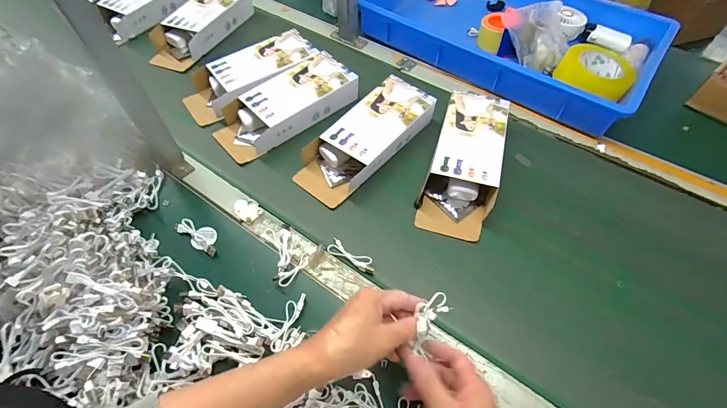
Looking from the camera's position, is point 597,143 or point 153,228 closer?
point 153,228

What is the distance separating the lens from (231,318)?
414 millimetres

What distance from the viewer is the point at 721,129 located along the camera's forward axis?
611 millimetres

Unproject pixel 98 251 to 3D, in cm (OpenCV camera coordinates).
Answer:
(-31.1, 5.6, 41.5)

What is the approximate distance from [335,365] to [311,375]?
0.022 m

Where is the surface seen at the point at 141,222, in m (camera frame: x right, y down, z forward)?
(-0.315, 0.027, 0.502)

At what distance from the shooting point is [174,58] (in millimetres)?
729

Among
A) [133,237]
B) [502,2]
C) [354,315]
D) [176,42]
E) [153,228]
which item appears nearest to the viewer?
[354,315]

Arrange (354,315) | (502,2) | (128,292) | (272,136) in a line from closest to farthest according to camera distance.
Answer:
(354,315) → (128,292) → (272,136) → (502,2)

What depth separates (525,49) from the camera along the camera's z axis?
67.2 centimetres

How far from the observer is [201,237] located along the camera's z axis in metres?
0.476

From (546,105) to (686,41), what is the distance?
6.885 ft

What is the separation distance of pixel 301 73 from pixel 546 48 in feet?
1.540

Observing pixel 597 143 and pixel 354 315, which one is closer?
pixel 354 315

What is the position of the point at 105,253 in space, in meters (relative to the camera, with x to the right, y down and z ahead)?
(-0.305, 0.059, 0.418)

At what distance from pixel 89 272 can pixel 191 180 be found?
19.4cm

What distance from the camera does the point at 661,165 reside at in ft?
1.901

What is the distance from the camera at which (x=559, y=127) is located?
620mm

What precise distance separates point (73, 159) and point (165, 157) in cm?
11.0

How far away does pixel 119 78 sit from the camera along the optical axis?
47.1 centimetres

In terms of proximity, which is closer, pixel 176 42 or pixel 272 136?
pixel 272 136

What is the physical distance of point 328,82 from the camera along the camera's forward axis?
61.7 centimetres

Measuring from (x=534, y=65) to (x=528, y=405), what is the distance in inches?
23.21
